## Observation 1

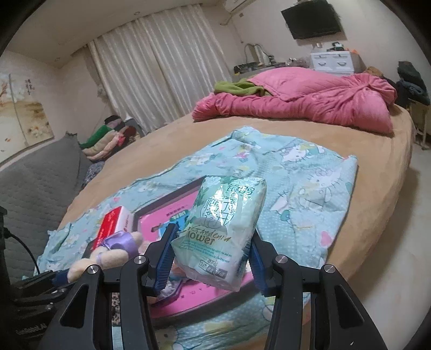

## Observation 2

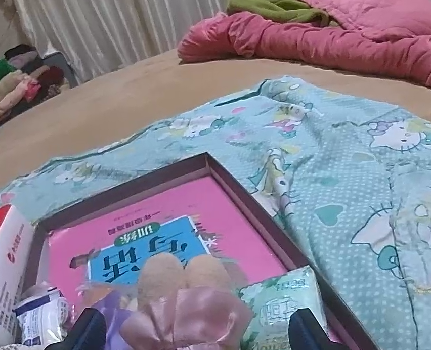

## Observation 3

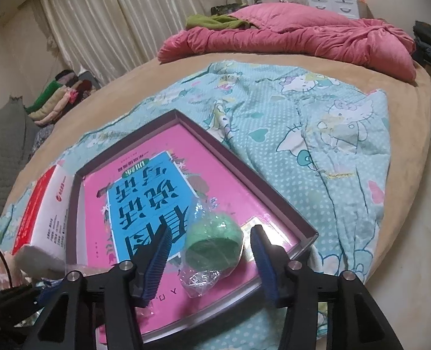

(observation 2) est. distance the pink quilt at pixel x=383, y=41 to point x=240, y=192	542 mm
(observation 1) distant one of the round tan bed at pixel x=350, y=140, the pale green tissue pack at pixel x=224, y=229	The round tan bed
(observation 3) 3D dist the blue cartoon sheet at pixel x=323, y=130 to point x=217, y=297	223 mm
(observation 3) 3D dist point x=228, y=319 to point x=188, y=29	1187 mm
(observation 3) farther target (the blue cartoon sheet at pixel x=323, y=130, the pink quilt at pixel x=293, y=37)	The pink quilt
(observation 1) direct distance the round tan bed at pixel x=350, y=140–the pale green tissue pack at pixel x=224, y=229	497 mm
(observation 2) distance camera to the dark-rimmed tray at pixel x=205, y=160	375 mm
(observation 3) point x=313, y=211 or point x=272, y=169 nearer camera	Point x=313, y=211
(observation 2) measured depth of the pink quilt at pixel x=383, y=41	571 mm
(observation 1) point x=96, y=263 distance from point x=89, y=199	921 mm
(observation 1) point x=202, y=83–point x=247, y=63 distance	1106 mm
